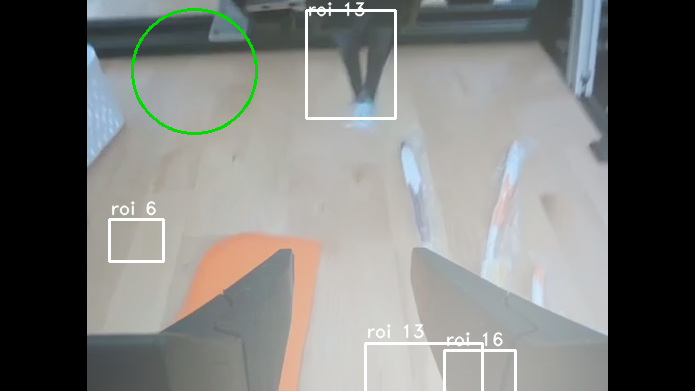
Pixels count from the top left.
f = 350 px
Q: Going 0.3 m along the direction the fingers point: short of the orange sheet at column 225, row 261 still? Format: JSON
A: {"estimate": false}
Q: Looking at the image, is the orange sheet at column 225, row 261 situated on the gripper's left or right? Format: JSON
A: {"estimate": "left"}
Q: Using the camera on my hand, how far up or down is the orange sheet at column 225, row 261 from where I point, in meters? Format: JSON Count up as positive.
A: {"up_m": -0.095}
